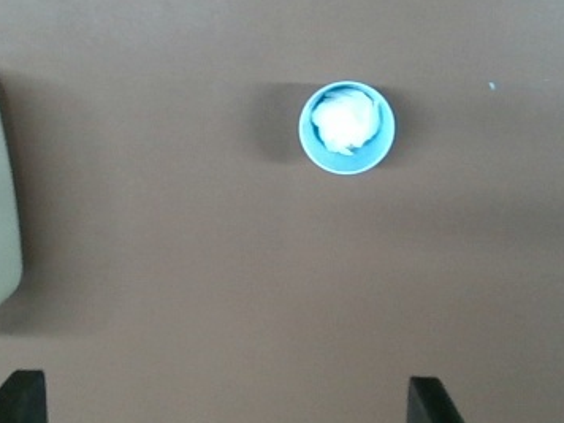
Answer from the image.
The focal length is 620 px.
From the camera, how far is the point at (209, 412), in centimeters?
67.4

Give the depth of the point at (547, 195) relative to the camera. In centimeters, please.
59.3

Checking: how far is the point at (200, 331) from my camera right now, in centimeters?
64.7

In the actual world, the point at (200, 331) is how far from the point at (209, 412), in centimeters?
9.6

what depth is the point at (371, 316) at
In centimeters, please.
63.5

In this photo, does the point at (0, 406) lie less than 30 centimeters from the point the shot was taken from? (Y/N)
Y.

